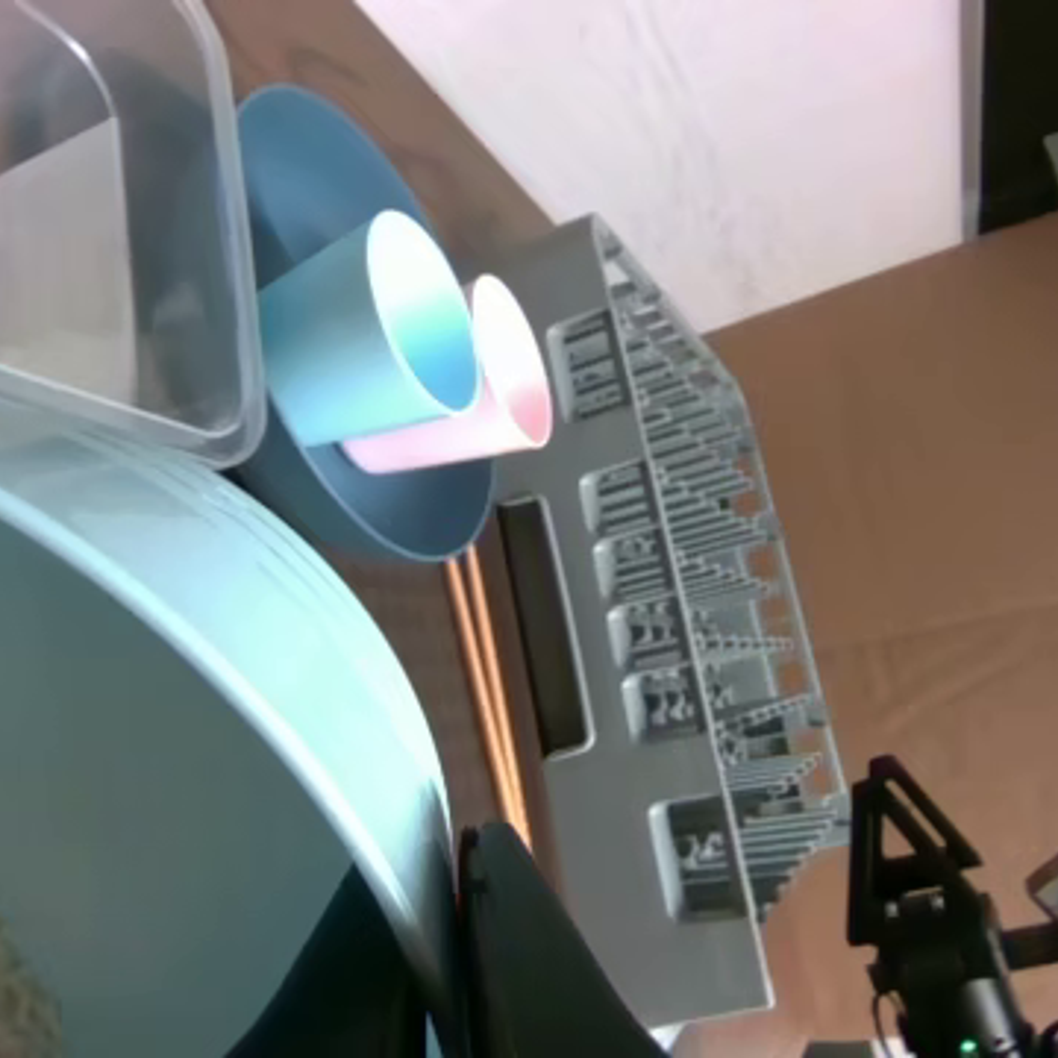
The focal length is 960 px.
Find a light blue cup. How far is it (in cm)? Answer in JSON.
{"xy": [368, 354], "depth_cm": 31.9}
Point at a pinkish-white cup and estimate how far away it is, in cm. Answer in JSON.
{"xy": [506, 424], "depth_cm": 39.5}
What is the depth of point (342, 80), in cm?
55.8
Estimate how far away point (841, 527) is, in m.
1.08
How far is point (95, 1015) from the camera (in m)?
0.14
